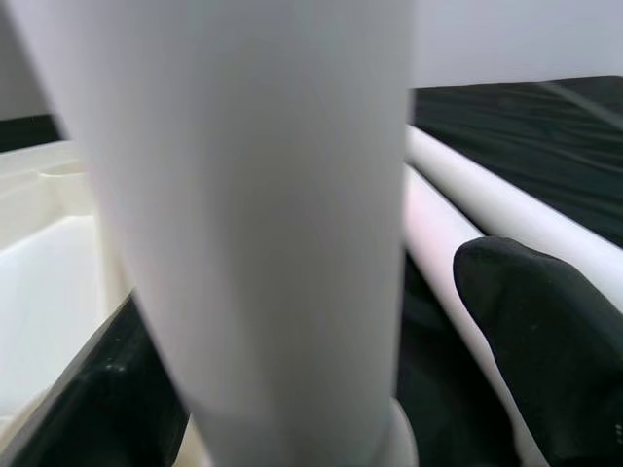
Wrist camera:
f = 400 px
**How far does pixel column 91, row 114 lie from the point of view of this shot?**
The depth is 2.2 inches.

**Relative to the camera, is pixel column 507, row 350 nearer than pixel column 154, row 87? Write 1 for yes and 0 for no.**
0

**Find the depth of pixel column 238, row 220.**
Looks like 2.7 inches.

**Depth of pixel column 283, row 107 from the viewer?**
Around 2.4 inches.

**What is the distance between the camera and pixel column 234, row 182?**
Roughly 2.7 inches.

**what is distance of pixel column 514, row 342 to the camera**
Around 3.2 inches.

